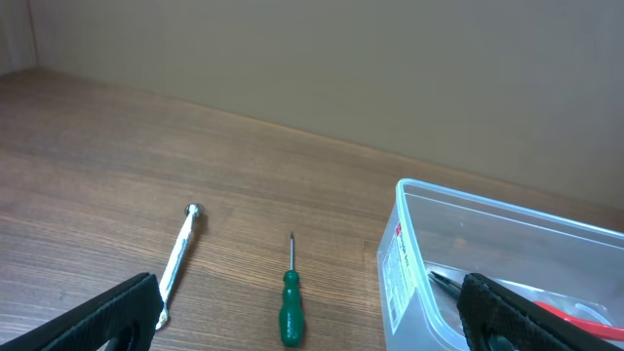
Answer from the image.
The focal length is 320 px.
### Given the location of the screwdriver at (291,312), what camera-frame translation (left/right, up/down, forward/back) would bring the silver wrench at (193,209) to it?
right: 11.3cm, down: 7.8cm, back: 8.3cm

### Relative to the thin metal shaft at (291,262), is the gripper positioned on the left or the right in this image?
right

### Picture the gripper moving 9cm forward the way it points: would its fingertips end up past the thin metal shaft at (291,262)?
no

